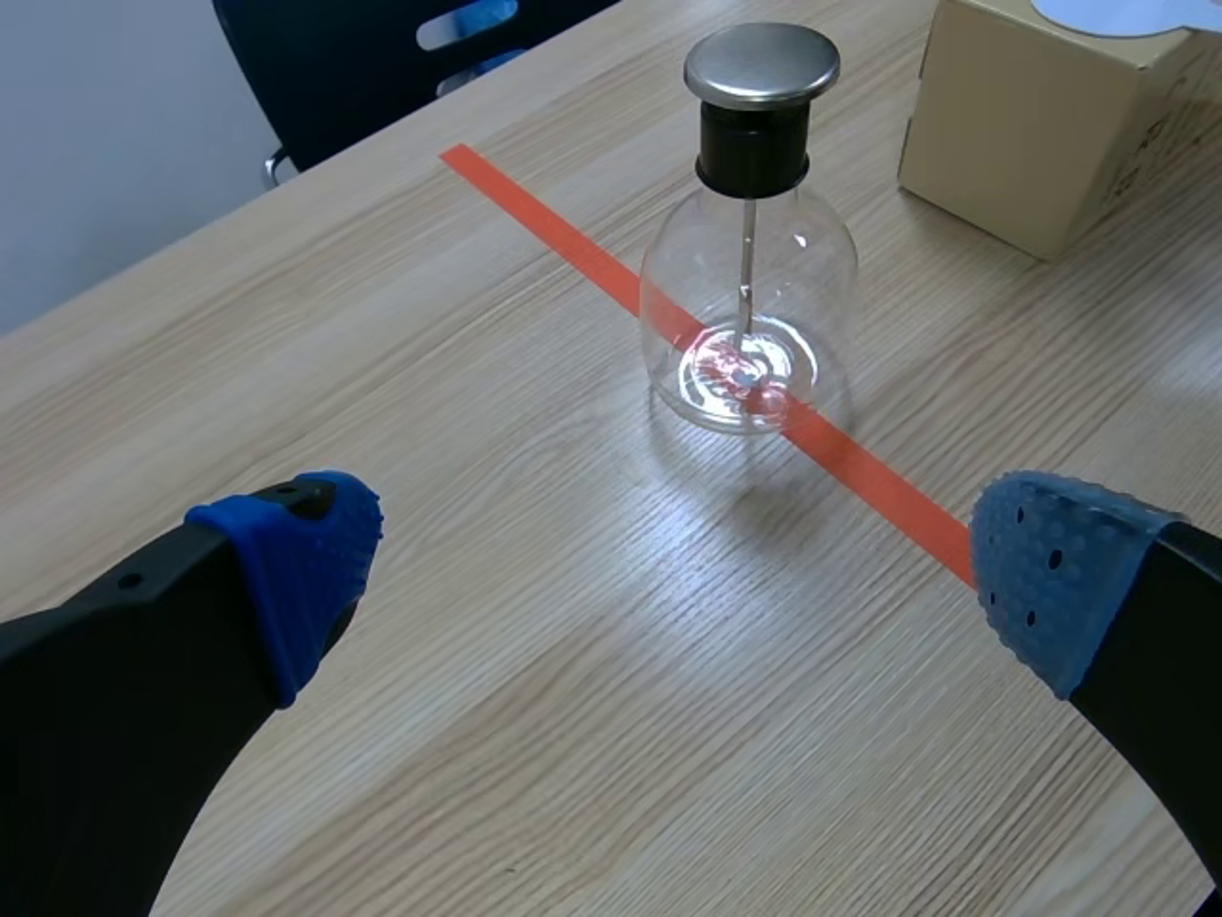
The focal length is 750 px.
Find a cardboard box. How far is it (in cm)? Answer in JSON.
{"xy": [1045, 123], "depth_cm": 32.9}
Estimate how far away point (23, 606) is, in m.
0.340
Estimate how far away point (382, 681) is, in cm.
29.9
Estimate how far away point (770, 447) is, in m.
0.328
